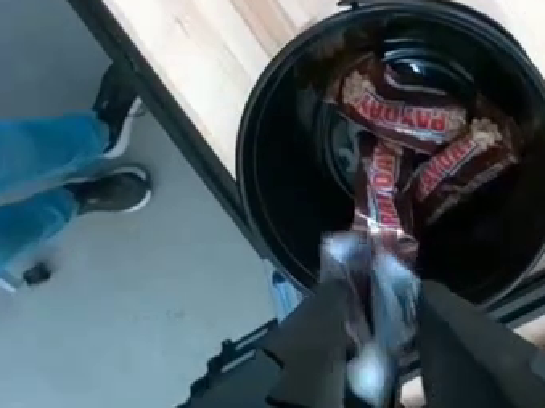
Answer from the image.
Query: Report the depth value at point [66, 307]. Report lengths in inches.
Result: 60.3in
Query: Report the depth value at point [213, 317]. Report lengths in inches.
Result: 55.3in
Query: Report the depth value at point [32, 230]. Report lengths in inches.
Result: 43.6in
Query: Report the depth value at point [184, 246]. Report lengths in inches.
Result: 53.9in
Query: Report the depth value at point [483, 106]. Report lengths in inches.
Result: 10.9in
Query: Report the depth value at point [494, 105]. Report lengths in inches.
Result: 10.5in
